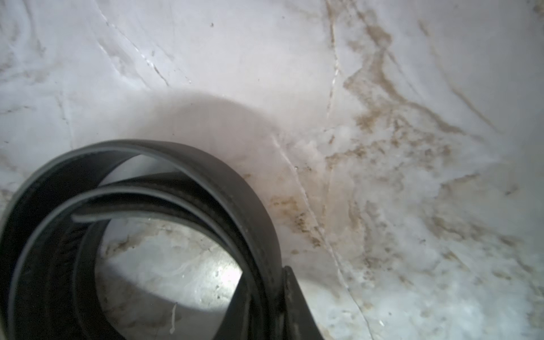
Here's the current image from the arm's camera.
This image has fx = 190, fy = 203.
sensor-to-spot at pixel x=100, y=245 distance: 116 millimeters
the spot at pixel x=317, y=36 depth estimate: 95 millimeters
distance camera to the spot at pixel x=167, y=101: 105 millimeters
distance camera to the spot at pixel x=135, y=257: 114 millimeters
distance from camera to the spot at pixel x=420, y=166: 96 millimeters
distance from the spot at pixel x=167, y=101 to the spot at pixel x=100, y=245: 92 millimeters
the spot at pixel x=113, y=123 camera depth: 109 millimeters
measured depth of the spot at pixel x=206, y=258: 110 millimeters
